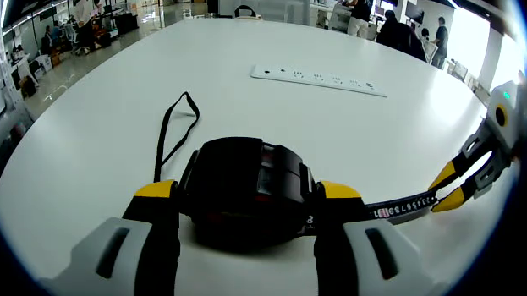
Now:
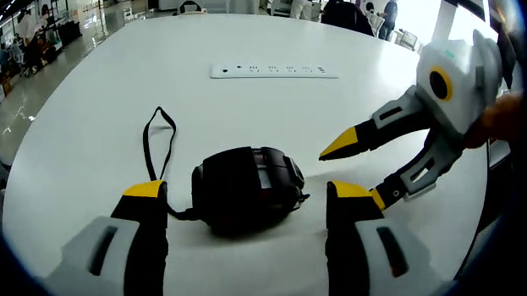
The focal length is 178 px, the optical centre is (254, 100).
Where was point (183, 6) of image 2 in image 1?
[237, 10]
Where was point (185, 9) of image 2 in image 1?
[240, 13]
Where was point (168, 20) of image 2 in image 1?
[221, 21]
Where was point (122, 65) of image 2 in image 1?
[166, 54]
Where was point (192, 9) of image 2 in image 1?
[247, 14]
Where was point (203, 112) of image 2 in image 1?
[233, 107]
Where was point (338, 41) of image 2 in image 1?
[391, 61]
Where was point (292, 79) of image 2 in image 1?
[336, 91]
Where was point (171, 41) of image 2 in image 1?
[219, 40]
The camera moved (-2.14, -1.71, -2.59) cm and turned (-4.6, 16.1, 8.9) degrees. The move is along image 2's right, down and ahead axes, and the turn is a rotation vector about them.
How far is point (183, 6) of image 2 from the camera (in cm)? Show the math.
In image 1: (237, 10)
Lens distortion: too large to triangulate
Depth ≈ 75.4 cm
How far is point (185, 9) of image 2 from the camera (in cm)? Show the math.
In image 1: (240, 13)
Lens distortion: too large to triangulate
Depth ≈ 76.3 cm
